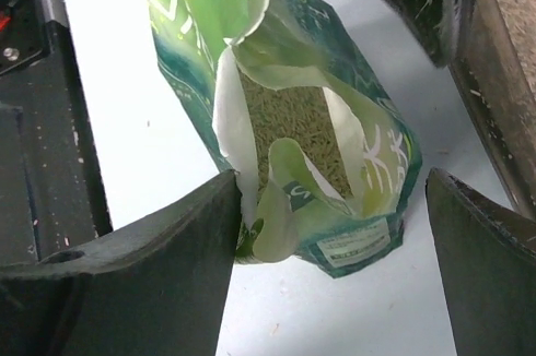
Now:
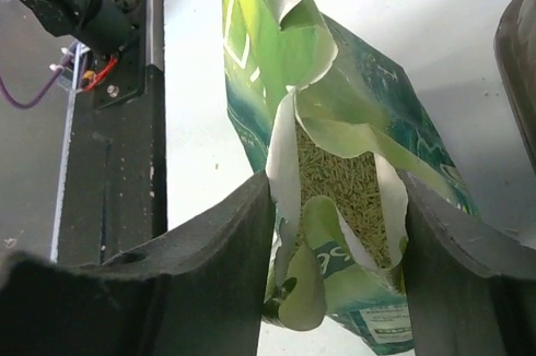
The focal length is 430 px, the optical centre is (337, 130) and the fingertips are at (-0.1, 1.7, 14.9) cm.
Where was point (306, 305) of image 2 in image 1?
[278, 240]
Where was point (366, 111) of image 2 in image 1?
[308, 54]
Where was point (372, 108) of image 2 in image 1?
[311, 50]
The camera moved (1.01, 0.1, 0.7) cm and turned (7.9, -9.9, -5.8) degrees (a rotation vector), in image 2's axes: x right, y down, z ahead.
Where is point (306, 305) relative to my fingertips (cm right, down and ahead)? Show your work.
Same point in image 1: (278, 240)
Lens distortion: small
Corrected for the turn = (278, 240) rotated by (-7.9, 9.9, 5.8) degrees = (337, 301)
Disparity in x = 337 - 306 = 31 px
Pixels from centre = 337 - 337 = 0 px
Depth = (focal length * move right - pixels from centre * move ahead) / disparity = (430 * 1.01 - 0 * 0.7) / 31 = (434.3 - 0) / 31 = 434.3 / 31 = 14.0 cm
Right of the camera = (x - centre x) * depth / focal length = (306 - 337) * 14.0 / 430 = -1.0 cm
Down from the camera = (y - centre y) * depth / focal length = (305 - 130) * 14.0 / 430 = 5.7 cm
From the fingertips = (right, down, depth) - fingertips = (-1.0, 5.7, 14.0) - (-0.1, 1.7, 14.9) = (-0.9, 4.0, -0.9) cm
Between the fingers? no
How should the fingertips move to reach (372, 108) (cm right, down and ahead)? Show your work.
Same point in image 1: (311, 50)
Lens distortion: small
Corrected for the turn = (311, 50) rotated by (-7.9, 9.9, 5.8) degrees = (391, 112)
Disparity in x = 391 - 372 = 19 px
Pixels from centre = 391 - 337 = 54 px
Depth = (focal length * move right - pixels from centre * move ahead) / disparity = (430 * 1.01 - 54 * 0.7) / 19 = (434.3 - 37.8) / 19 = 396.5 / 19 = 20.9 cm
Right of the camera = (x - centre x) * depth / focal length = (372 - 337) * 20.9 / 430 = 1.7 cm
Down from the camera = (y - centre y) * depth / focal length = (108 - 130) * 20.9 / 430 = -1.1 cm
From the fingertips = (right, down, depth) - fingertips = (1.7, -1.1, 20.9) - (-0.1, 1.7, 14.9) = (1.8, -2.8, 6.0) cm
Between the fingers? no
